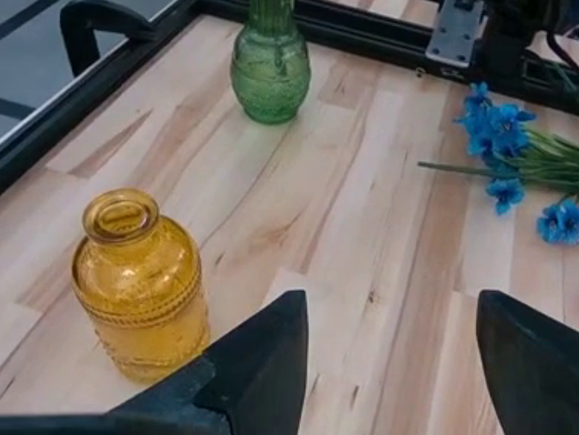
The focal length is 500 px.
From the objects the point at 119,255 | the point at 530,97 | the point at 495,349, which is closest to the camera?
the point at 495,349

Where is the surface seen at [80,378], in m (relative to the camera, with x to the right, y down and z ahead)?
(-0.128, 0.100, 0.321)

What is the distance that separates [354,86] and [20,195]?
33.5cm

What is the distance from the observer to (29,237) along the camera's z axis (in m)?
0.39

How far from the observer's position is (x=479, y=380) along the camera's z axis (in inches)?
12.80

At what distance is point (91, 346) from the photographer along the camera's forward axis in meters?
0.34

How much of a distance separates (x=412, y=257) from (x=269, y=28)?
229 millimetres

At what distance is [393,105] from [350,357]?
0.30 m

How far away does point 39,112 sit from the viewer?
46.1 cm

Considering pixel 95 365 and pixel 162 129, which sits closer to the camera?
pixel 95 365

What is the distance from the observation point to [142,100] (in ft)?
1.67

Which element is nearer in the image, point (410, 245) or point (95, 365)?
point (95, 365)

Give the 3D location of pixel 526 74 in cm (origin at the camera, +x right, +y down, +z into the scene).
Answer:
(27.6, -16.7, 55.5)

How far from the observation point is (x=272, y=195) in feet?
1.42

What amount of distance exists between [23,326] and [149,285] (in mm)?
139

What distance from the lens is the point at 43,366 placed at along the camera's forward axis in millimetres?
325

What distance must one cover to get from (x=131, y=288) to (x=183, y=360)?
0.08 meters

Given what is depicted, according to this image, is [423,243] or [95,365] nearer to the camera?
[95,365]

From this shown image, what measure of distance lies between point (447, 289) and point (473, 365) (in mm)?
63

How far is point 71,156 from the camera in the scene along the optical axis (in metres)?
0.45

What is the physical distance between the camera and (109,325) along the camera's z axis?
10.37 inches

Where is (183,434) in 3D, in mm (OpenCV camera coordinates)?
(-10, 20, 47)

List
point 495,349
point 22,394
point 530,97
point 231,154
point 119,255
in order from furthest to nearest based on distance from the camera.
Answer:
point 530,97 → point 231,154 → point 22,394 → point 119,255 → point 495,349
